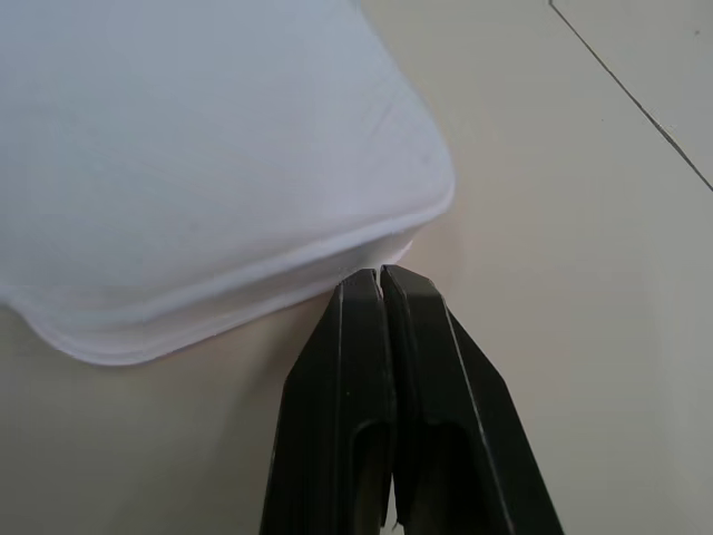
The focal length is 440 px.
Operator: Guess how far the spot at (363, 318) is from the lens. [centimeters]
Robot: about 7.1 cm
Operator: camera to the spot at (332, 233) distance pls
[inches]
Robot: about 3.5 in
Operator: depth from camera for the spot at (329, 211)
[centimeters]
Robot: about 9.0 cm
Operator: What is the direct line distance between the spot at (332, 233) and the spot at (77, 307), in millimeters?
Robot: about 48 mm
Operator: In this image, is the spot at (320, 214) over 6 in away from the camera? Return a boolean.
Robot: false
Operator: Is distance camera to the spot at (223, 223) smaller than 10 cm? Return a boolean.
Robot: true
